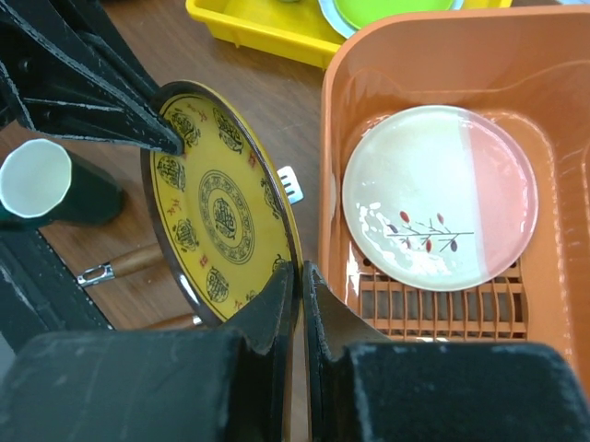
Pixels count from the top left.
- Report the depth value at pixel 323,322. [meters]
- approximately 0.084 meters
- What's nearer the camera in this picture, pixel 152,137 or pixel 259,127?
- pixel 152,137
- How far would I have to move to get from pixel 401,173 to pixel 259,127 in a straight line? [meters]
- approximately 0.193 meters
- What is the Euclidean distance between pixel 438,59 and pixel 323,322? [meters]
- approximately 0.338 meters
